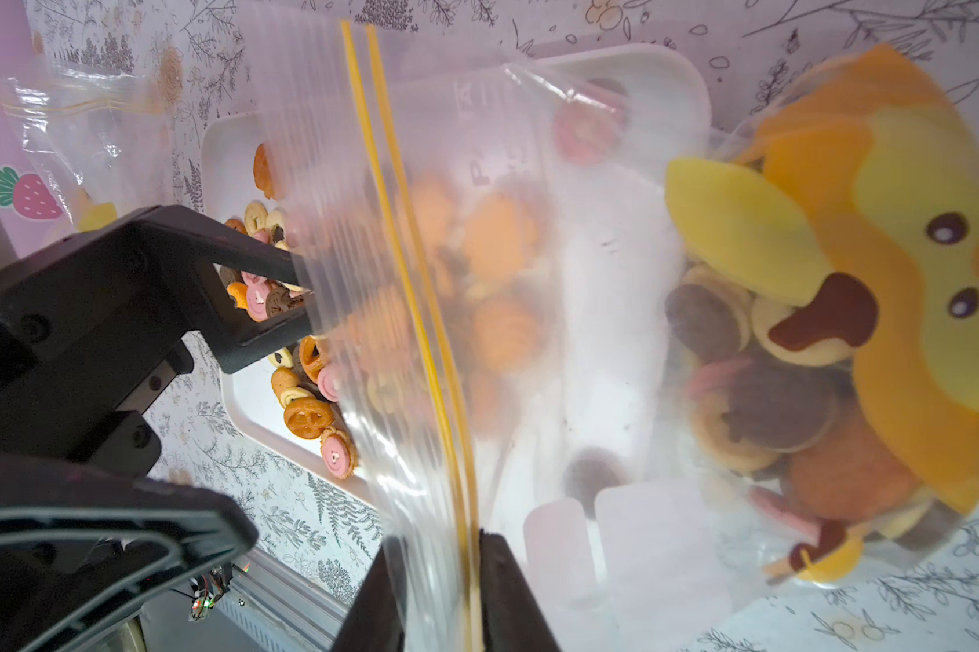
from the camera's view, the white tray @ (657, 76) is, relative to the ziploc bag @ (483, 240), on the right.
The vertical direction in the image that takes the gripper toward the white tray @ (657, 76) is up.
